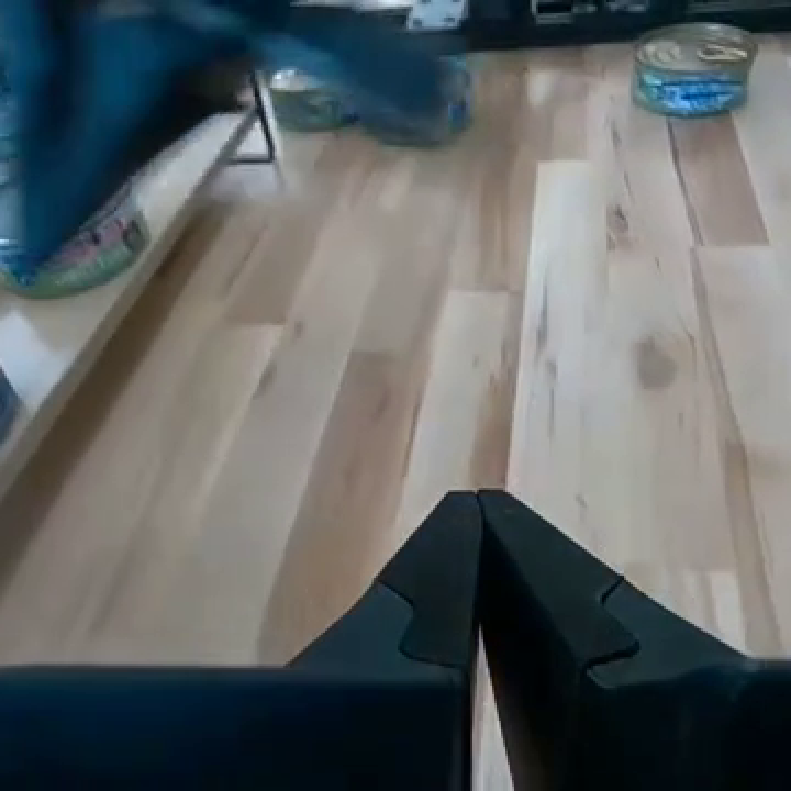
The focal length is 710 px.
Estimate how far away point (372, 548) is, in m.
0.289
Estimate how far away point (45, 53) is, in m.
0.169
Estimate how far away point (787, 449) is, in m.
0.296
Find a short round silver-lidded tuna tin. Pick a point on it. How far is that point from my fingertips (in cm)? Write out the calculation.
Where the fingertips would meet: pixel (483, 526), depth ≈ 11.0 cm
Short round silver-lidded tuna tin: pixel (693, 58), depth ≈ 49.6 cm
Forward = object depth - fingertip depth = 49.6 - 11.0 = 38.6 cm
Right of the fingertips ≈ 18.3 cm
Down from the fingertips ≈ -26.1 cm
Total distance = sqrt(forward^2 + right^2 + down^2) = sqrt(38.6^2 + 18.3^2 + (-26.1)^2) = 50.1 cm
